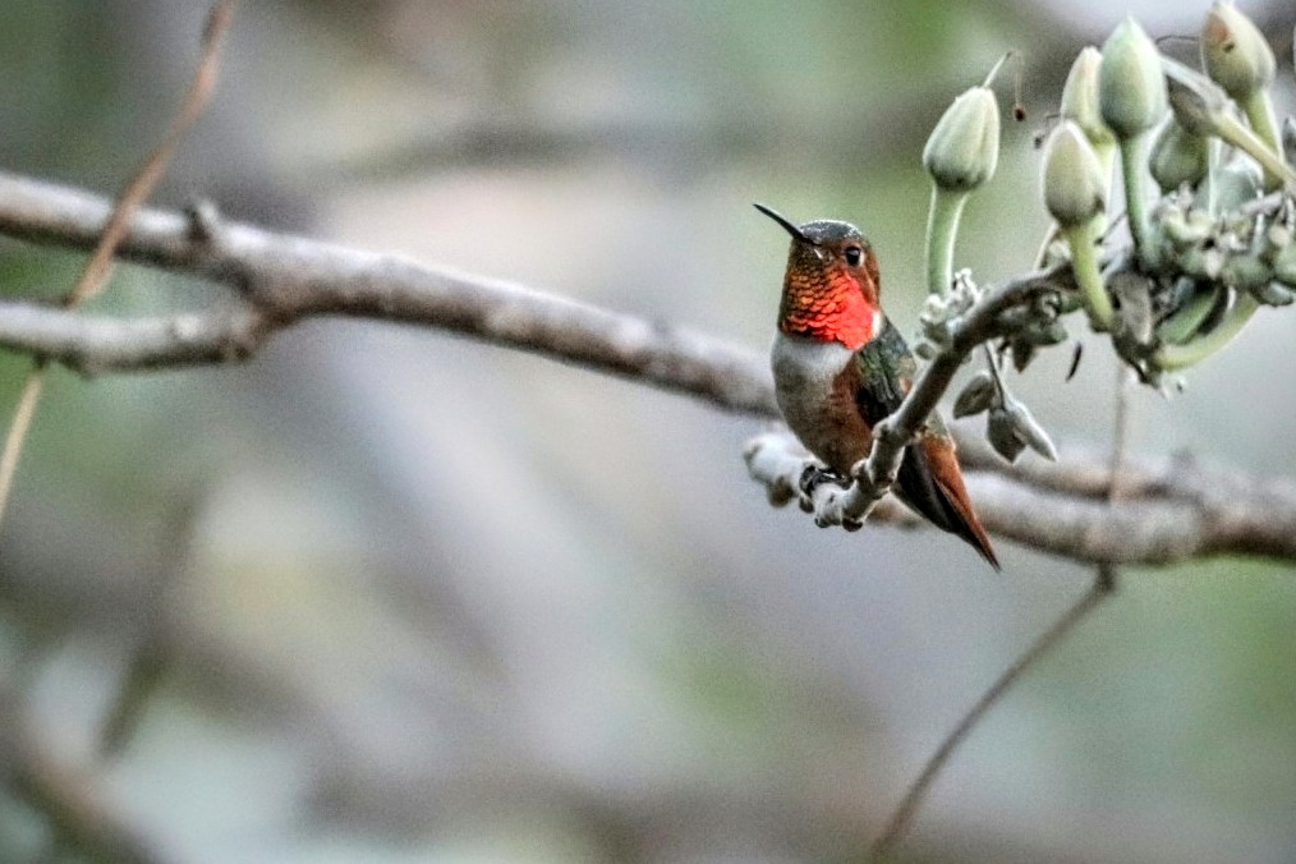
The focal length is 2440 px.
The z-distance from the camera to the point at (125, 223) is 67.9 cm.
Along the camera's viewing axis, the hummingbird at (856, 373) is 51.9 cm out.
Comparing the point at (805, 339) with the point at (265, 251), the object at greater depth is the point at (265, 251).
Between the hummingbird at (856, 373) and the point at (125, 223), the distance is 25.5 cm.
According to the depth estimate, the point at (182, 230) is 68.9 cm from the camera.
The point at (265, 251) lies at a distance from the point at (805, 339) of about 22.2 cm.
